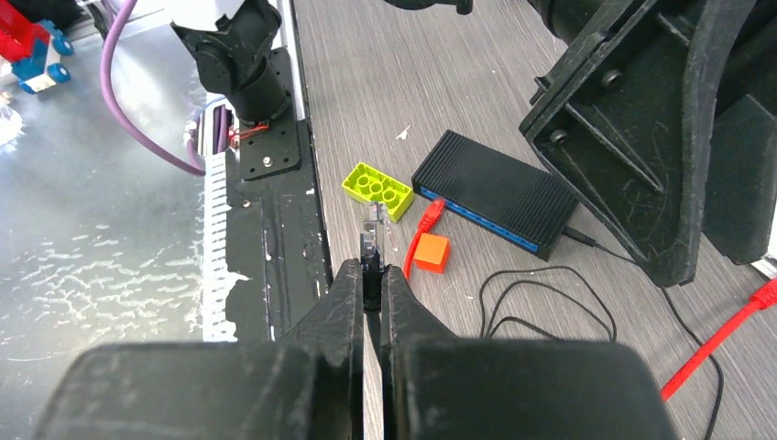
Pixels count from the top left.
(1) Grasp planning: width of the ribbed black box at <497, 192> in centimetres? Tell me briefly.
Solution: Just about 6.8 centimetres.
